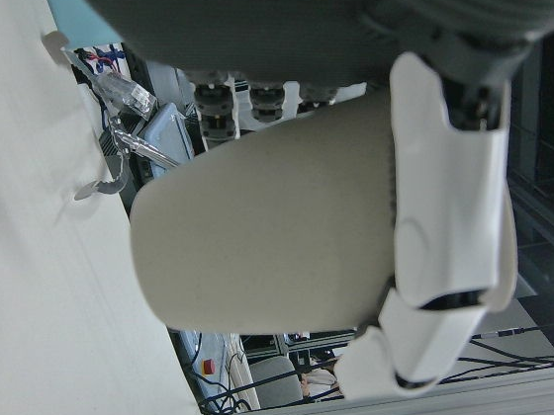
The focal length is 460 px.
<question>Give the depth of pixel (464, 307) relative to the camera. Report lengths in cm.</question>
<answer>roughly 8.6 cm</answer>
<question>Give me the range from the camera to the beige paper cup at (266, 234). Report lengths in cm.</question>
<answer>roughly 10.7 cm</answer>
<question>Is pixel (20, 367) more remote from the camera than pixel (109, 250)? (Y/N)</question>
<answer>N</answer>
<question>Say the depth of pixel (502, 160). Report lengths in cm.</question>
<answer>roughly 7.7 cm</answer>
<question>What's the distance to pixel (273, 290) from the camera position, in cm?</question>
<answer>roughly 10.9 cm</answer>
